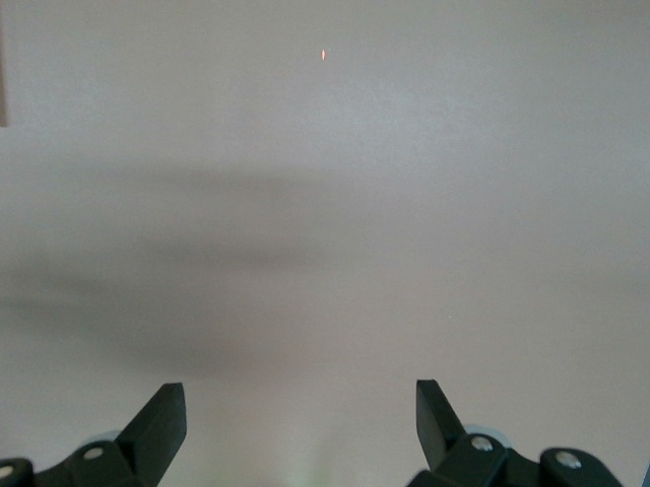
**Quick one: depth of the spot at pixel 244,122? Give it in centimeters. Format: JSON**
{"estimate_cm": 51.9}

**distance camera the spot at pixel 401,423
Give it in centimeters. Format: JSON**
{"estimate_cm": 63.5}

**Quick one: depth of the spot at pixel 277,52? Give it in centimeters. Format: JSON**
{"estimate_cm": 49.9}

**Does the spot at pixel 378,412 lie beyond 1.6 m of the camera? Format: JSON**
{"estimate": false}

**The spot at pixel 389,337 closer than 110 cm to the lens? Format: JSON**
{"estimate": true}

